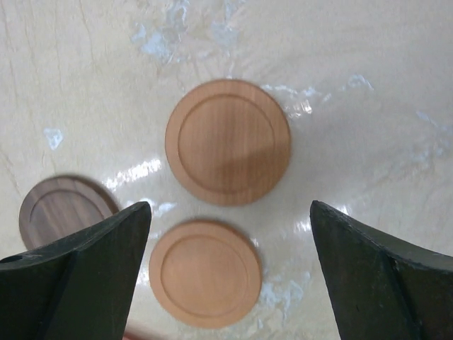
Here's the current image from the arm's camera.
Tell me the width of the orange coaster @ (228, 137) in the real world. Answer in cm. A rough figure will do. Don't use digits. nine centimetres
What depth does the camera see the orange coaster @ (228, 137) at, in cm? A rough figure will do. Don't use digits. twenty centimetres
